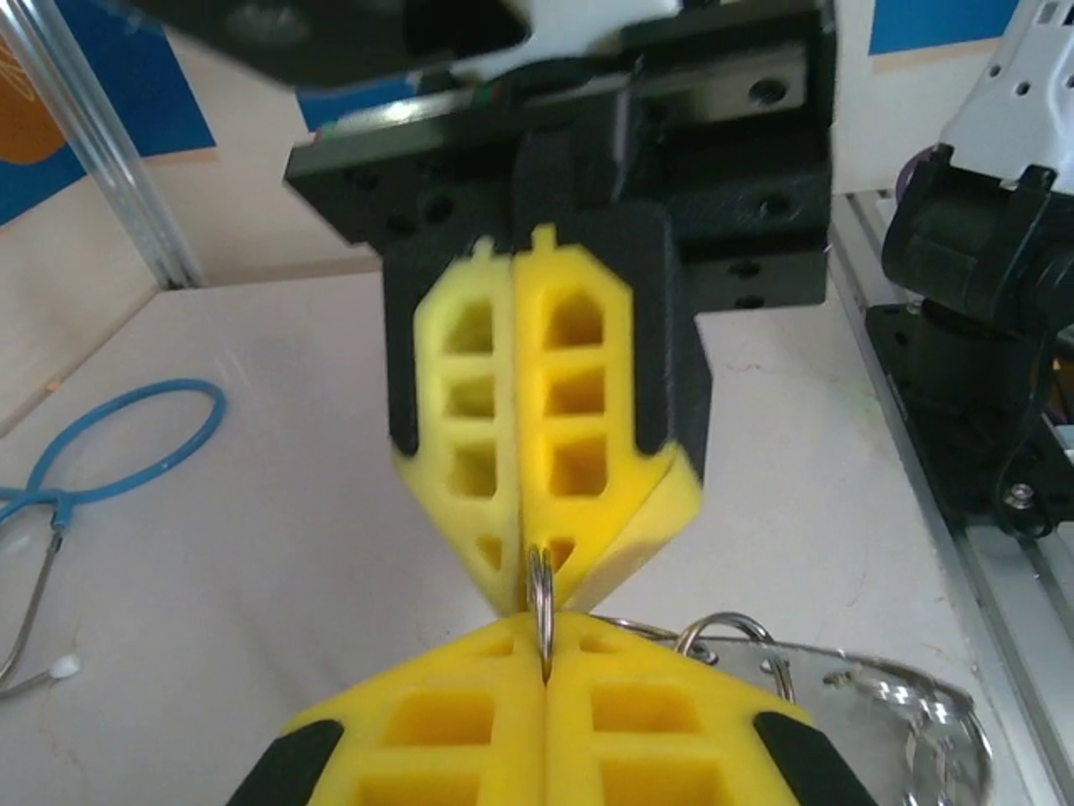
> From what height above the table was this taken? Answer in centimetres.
roughly 30.2 centimetres
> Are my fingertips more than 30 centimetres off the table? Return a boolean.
false
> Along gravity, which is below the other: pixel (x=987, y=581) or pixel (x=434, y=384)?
pixel (x=987, y=581)
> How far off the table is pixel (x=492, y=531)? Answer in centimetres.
roughly 21.9 centimetres
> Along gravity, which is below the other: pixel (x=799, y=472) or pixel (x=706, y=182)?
pixel (x=799, y=472)
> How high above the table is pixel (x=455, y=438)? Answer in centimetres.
roughly 23.0 centimetres
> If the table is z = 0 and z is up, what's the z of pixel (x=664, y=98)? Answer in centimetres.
roughly 26.7 centimetres
